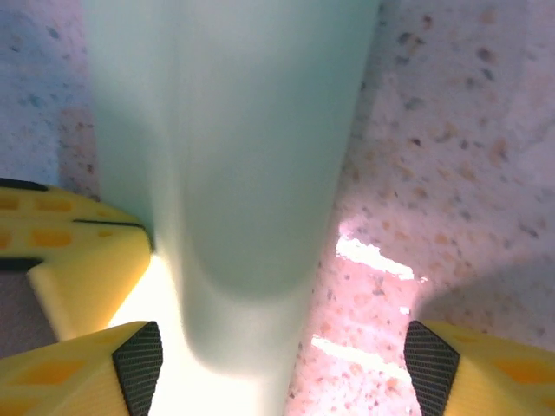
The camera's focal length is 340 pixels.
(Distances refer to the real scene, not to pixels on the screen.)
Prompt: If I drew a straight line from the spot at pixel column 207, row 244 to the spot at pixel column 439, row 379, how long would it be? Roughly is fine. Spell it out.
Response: Seventy-three millimetres

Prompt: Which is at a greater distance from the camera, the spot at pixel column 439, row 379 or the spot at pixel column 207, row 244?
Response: The spot at pixel column 207, row 244

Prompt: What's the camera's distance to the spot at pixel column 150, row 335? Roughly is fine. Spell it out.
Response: Eighty-six millimetres

